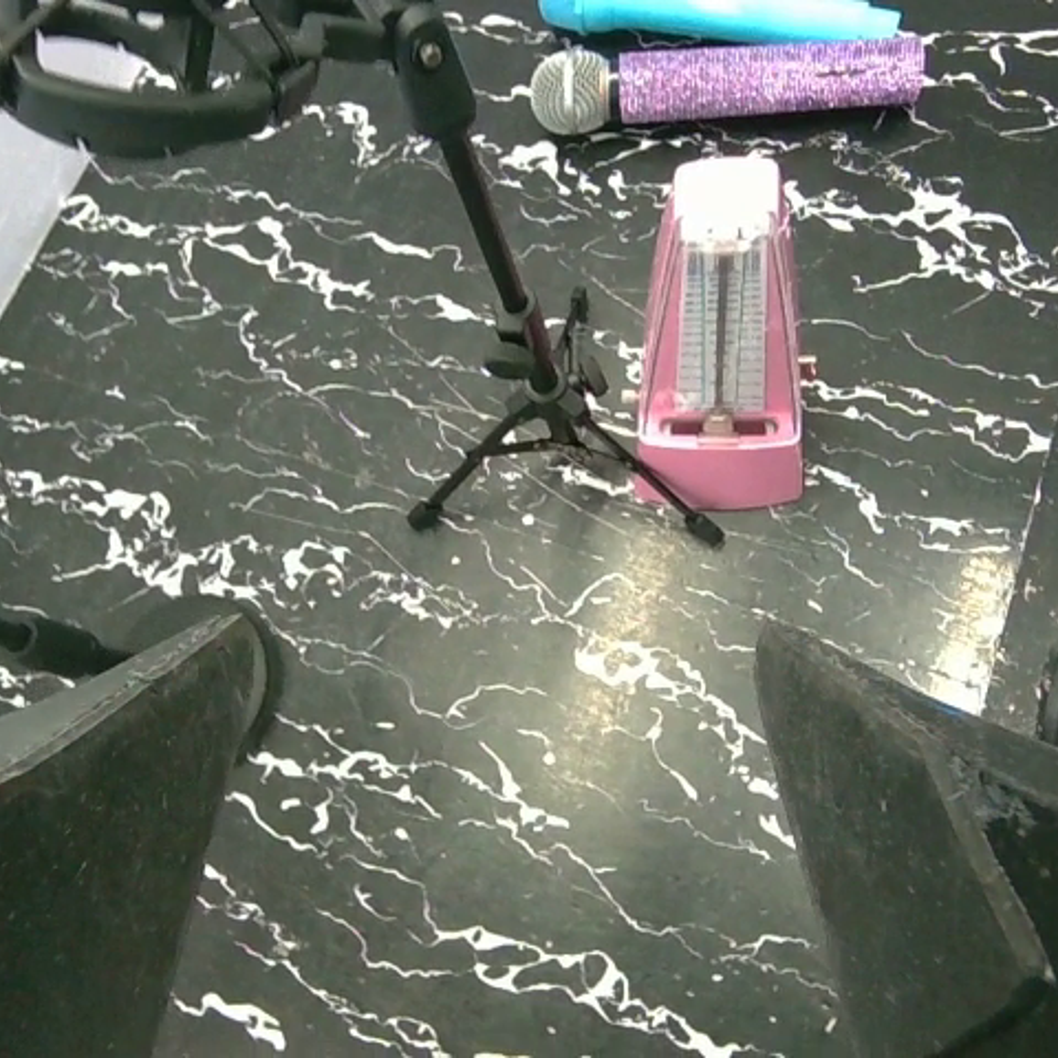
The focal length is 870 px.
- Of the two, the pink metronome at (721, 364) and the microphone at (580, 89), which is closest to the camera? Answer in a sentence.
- Of the pink metronome at (721, 364) and the microphone at (580, 89), the shallower in depth is the pink metronome.
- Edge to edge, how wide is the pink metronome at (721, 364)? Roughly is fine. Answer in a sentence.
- The physical width of the pink metronome at (721, 364) comes out to 6 cm.
